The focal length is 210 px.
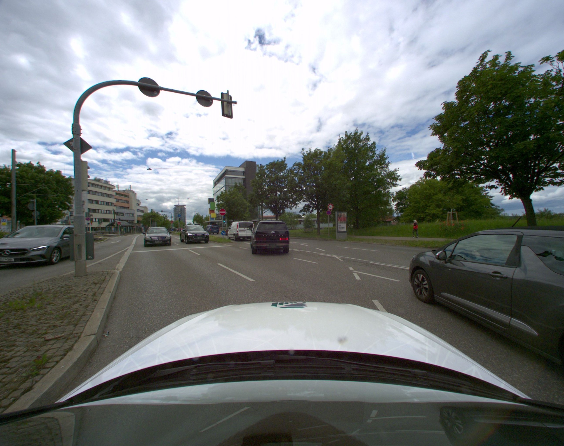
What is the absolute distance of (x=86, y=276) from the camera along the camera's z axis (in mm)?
5641

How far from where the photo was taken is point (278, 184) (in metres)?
29.0

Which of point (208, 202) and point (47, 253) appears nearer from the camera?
point (47, 253)

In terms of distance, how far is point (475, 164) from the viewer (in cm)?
1219

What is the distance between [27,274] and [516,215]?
6140 cm

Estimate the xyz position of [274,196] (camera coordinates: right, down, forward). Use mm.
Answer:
(-1455, -3170, 26361)

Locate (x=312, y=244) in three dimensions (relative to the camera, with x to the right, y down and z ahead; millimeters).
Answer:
(2013, 1669, 16028)

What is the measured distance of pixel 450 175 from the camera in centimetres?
1271

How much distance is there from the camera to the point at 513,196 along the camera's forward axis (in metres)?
11.3

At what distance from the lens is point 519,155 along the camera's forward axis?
865 cm

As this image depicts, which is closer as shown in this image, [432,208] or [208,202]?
[432,208]

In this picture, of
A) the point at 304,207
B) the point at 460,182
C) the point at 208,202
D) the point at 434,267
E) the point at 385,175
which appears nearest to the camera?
the point at 434,267

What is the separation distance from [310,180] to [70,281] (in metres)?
17.6

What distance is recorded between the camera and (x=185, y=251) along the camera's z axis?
12354 millimetres

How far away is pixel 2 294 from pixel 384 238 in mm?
20885

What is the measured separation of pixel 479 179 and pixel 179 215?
4454 cm

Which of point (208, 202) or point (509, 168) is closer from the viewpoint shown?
point (509, 168)

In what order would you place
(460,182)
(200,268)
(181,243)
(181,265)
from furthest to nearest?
1. (181,243)
2. (460,182)
3. (181,265)
4. (200,268)

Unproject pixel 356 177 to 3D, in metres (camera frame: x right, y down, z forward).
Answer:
(9.30, -5.76, 27.73)

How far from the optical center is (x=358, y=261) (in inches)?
331

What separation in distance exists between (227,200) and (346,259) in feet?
118

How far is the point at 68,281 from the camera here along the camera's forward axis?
16.8 ft

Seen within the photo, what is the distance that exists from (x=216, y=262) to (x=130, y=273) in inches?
105
